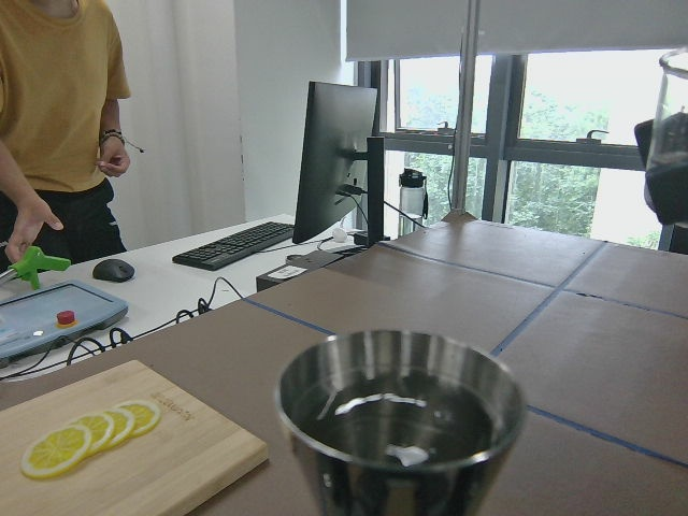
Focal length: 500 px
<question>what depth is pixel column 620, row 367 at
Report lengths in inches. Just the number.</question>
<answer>25.4</answer>
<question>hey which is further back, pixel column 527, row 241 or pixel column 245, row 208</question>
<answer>pixel column 245, row 208</answer>
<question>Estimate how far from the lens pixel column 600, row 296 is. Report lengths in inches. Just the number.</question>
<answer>34.4</answer>
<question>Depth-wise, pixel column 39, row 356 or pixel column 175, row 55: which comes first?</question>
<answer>pixel column 39, row 356</answer>
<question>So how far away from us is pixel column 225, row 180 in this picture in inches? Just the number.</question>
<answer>96.9</answer>
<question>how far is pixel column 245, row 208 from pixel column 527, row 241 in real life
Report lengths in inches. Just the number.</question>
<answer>61.6</answer>
